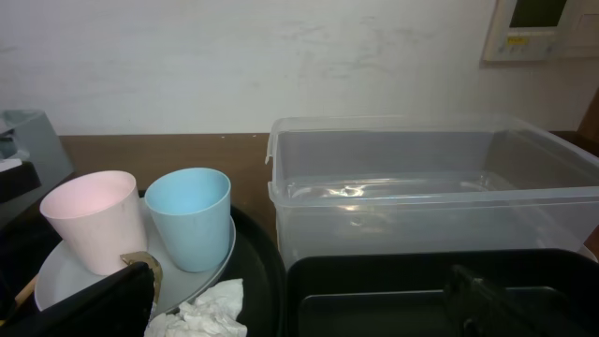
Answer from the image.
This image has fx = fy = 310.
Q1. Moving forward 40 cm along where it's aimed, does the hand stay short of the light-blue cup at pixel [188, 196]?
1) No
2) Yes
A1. 1

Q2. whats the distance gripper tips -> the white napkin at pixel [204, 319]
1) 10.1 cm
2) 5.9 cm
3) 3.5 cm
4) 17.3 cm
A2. 4

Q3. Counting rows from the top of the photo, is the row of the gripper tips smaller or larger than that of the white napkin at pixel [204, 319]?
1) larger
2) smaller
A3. 2

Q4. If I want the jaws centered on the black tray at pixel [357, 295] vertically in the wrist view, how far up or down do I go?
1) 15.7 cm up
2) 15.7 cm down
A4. 2

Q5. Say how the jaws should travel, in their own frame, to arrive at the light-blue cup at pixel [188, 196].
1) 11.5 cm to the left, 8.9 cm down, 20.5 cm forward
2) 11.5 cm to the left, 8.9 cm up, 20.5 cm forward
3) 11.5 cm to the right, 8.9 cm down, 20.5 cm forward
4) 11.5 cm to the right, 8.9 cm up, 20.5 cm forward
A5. 1

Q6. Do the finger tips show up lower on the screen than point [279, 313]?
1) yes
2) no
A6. 2

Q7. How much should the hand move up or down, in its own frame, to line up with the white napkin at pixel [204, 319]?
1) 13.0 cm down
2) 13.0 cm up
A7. 1

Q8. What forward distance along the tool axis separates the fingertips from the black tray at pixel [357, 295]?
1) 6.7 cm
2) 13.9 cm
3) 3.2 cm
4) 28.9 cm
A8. 2

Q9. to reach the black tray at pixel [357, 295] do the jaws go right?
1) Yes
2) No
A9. 1

